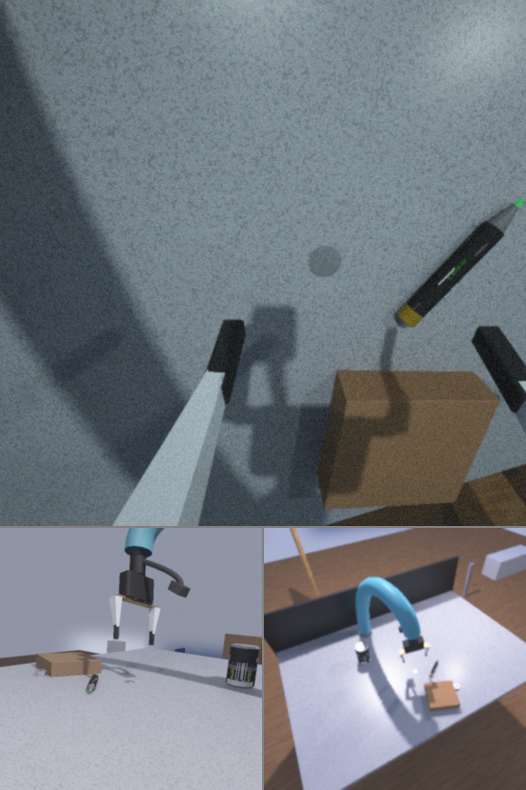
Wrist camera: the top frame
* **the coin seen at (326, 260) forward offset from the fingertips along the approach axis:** 3.8 in
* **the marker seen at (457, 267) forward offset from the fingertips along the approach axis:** 3.8 in
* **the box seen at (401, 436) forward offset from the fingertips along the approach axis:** 1.5 in
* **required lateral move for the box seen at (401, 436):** right
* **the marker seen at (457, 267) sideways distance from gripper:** right by 3.7 in
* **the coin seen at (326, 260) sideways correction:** left by 0.4 in
